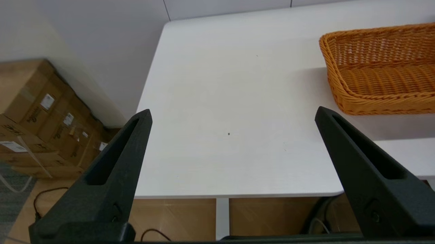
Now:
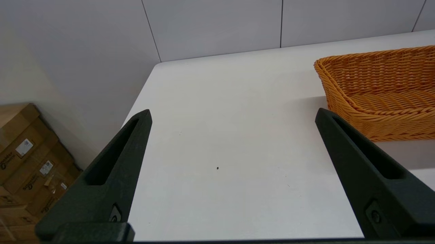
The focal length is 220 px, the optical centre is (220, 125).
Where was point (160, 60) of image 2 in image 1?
[169, 18]
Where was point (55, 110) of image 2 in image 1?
[69, 66]
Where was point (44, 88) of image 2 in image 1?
[55, 45]
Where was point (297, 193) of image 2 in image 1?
[291, 156]
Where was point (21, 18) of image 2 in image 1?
out of view
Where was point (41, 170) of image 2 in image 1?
[65, 121]
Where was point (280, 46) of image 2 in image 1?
[291, 5]
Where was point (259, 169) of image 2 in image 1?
[263, 136]
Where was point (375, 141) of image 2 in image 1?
[362, 114]
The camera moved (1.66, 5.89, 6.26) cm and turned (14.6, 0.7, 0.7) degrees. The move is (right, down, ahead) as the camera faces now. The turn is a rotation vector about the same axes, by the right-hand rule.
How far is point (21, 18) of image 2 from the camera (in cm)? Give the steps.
Match in image 1: out of view, so can't triangulate
Depth by eye ≈ 65.4 cm
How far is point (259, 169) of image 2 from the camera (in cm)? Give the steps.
Match in image 1: (263, 136)
Lens distortion: small
Corrected for the turn = (263, 136) rotated by (-14.6, -0.7, -0.7) degrees = (263, 194)
Parallax in y = 194 − 169 = 25 px
Pixels from centre = 194 − 125 = 69 px
Depth = (focal length × move down − pixels from centre × move ahead) / parallax = (220 × 5.89 − 69 × 6.26) / 25 = (1295.8 − 431.94) / 25 = 863.86 / 25 = 34.6 cm
